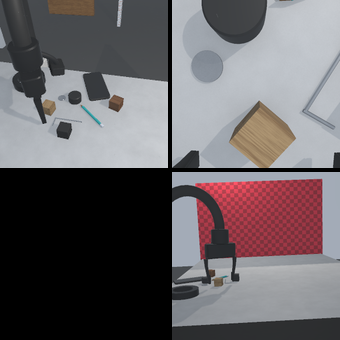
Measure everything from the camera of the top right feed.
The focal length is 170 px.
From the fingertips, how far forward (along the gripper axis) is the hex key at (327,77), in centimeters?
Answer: 1.6
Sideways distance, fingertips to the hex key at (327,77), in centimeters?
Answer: right: 4.8
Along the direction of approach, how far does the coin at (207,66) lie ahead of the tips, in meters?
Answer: 0.019
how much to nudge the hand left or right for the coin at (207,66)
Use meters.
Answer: left: 0.046
